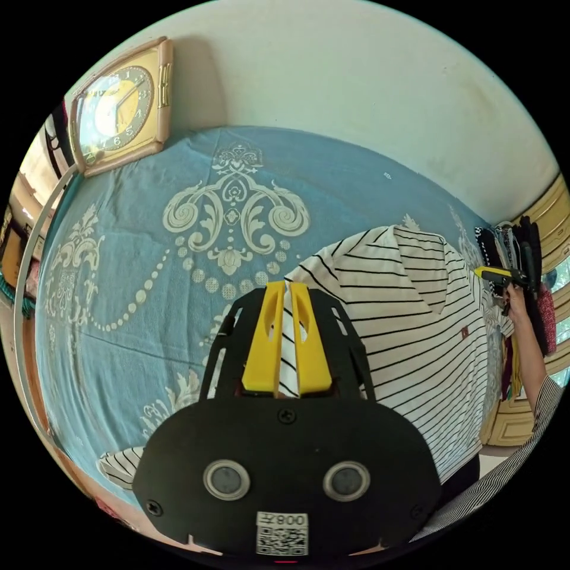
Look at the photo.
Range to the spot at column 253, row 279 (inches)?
8.5 inches
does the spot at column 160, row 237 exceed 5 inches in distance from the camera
yes
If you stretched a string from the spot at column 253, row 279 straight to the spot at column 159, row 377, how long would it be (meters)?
0.184 meters
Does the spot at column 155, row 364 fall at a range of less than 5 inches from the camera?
no
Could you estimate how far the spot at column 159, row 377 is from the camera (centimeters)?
15.8 centimeters
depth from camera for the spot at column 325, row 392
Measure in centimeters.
6.1 centimeters
